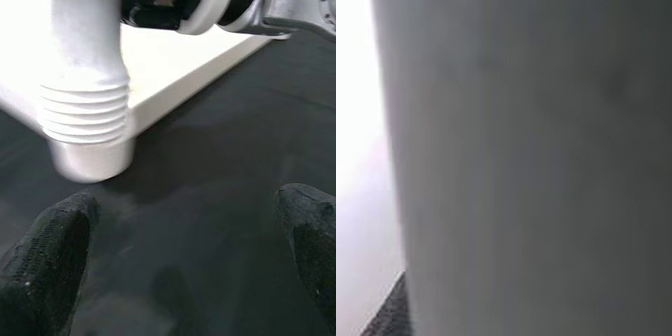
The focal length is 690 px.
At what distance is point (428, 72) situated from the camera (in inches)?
2.04

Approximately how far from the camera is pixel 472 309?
5.7cm

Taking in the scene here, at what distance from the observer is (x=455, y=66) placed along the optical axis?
0.050 m

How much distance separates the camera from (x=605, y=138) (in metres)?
0.046

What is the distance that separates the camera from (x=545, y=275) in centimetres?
5.2

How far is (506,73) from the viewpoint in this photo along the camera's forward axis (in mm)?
47

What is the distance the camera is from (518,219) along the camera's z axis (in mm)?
51

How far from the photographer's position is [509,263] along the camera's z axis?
5.3cm

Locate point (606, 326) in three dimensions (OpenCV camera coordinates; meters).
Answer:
(0.008, 0.012, 0.053)

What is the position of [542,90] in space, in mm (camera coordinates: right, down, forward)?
(3, -5, 46)

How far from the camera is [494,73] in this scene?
48 millimetres

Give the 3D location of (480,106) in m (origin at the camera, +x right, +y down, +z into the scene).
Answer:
(-0.001, -0.004, 0.049)
